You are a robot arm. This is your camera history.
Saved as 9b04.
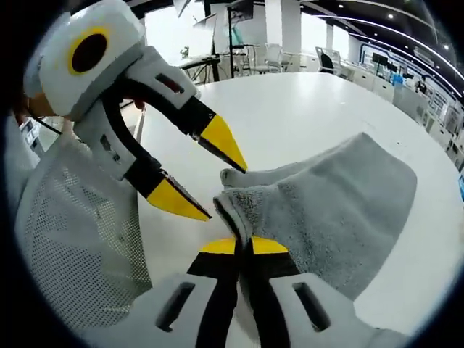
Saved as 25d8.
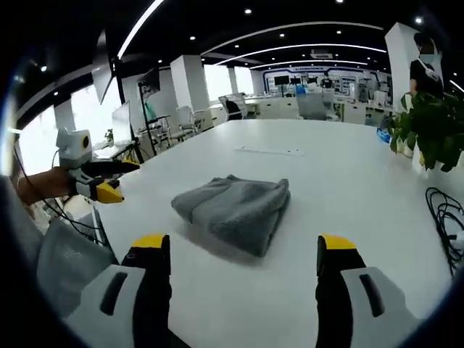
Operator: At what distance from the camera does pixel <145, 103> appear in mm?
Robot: approximately 1577 millimetres
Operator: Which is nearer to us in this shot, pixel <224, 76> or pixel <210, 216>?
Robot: pixel <210, 216>
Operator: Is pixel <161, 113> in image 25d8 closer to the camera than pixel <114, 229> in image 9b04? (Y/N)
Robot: N
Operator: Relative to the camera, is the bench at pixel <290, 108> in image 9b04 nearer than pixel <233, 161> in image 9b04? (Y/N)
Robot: N
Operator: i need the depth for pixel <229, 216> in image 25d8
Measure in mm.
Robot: approximately 241 millimetres
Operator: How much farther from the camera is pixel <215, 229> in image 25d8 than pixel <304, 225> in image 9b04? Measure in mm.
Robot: 82 millimetres
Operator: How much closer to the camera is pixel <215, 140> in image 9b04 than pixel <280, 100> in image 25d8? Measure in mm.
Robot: 2452 millimetres
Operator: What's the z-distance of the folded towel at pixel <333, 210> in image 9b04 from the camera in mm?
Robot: approximately 148 millimetres
